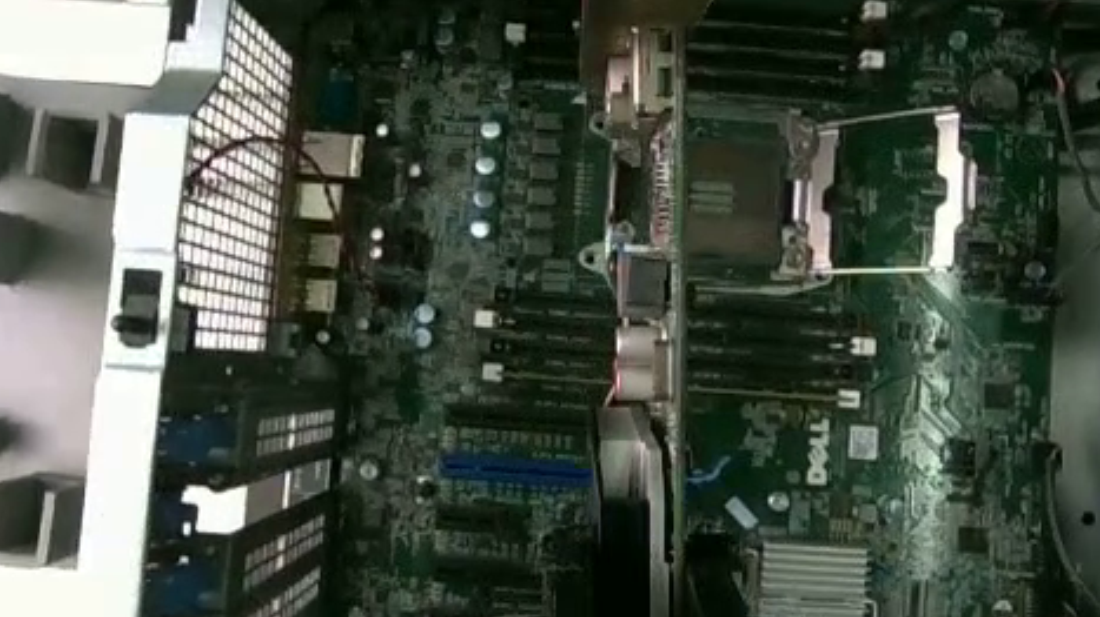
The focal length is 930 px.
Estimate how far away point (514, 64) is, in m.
0.386
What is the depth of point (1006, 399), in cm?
37.2
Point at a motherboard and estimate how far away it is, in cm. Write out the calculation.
Position in the image: (867, 198)
Edge pixels: (298, 305), (1052, 326)
Span in the image = sqrt((1052 - 298)**2 + (326 - 305)**2) = 754 px
True span ~ 30.3 cm
Distance = focal length * true span / span in the image = 930 * 30.3 / 754 = 37.4 cm
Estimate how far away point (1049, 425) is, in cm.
37.2
